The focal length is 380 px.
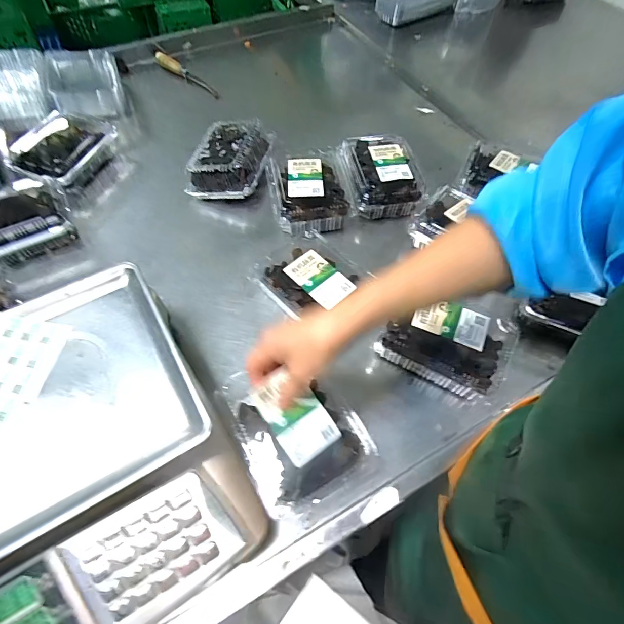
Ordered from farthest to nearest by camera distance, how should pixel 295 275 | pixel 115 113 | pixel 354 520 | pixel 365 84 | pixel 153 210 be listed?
pixel 365 84 > pixel 115 113 > pixel 153 210 > pixel 295 275 > pixel 354 520

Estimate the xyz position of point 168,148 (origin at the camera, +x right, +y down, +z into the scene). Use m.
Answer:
(-0.290, -0.331, 0.773)

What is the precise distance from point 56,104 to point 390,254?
0.717m

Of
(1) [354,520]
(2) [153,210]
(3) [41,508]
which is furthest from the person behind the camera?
(2) [153,210]

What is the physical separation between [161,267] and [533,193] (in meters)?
0.527

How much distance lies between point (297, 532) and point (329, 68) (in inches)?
50.53

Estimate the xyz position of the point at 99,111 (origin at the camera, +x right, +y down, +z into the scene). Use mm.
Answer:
(-450, -424, 810)

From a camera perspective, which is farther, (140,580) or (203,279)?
(203,279)

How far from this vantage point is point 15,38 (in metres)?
1.592

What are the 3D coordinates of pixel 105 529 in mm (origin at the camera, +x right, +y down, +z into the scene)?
(-187, 197, 348)

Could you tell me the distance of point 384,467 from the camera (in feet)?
1.481

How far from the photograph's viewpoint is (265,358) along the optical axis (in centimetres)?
36.7

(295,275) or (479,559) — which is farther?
(295,275)

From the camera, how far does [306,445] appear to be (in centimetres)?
38.5

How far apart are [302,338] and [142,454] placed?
0.183 meters

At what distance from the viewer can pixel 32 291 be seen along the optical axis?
2.002ft

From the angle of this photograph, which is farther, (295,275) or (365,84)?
(365,84)

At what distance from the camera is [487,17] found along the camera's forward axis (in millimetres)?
1156

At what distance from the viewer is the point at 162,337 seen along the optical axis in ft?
1.360

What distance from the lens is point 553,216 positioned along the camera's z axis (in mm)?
278

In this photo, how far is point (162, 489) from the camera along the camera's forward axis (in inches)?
14.39

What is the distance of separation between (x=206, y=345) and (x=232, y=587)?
0.289m

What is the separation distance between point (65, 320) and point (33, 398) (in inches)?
3.55
